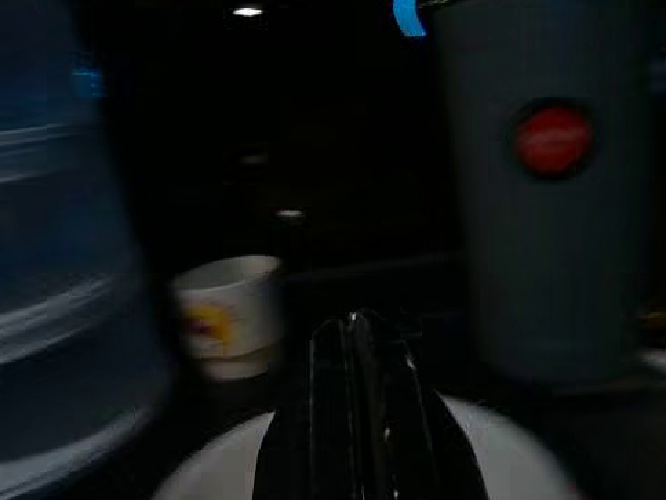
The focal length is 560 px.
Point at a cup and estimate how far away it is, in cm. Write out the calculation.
Pixel: (226, 299)
Opposite edges: (224, 260), (241, 377)
Apparent size = √((241 − 224)² + (377 − 260)²) = 118 px
Actual size ≈ 9.9 cm
Distance from the camera = focal length × actual size ÷ apparent size = 560 × 9.9 ÷ 118 = 47.0 cm
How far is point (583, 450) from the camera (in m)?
0.322
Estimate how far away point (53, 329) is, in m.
0.360
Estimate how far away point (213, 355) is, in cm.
44.6
